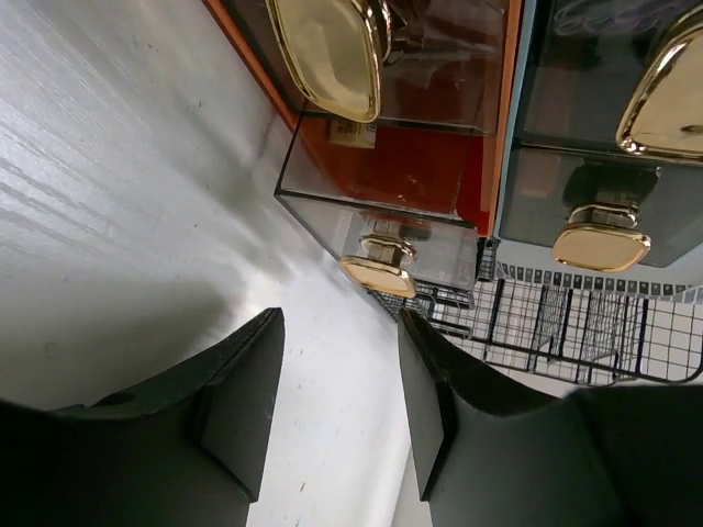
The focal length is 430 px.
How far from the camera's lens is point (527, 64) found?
9.5cm

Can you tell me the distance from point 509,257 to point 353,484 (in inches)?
9.35

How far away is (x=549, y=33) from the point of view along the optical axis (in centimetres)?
8.5

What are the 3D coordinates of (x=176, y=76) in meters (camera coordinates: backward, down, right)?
(-0.103, -0.047, -0.043)

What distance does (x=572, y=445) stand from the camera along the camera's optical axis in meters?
0.036

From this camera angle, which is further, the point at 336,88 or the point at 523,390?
the point at 336,88

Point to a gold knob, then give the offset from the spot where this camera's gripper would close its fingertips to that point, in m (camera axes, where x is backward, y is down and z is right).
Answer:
(379,275), offset (-0.018, -0.014, 0.016)

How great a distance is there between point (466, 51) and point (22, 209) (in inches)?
3.76

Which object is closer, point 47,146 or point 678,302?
point 47,146

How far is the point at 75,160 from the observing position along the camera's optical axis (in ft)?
0.275

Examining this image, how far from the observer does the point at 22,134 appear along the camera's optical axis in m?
0.074

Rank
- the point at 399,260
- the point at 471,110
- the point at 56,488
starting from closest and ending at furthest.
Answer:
1. the point at 56,488
2. the point at 471,110
3. the point at 399,260

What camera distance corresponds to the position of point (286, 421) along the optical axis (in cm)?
21.0

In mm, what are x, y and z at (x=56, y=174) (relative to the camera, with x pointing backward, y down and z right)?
(-81, -18, -57)

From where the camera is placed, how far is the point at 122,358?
10.5 centimetres

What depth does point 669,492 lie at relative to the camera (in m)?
0.029

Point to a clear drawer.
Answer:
[375,220]
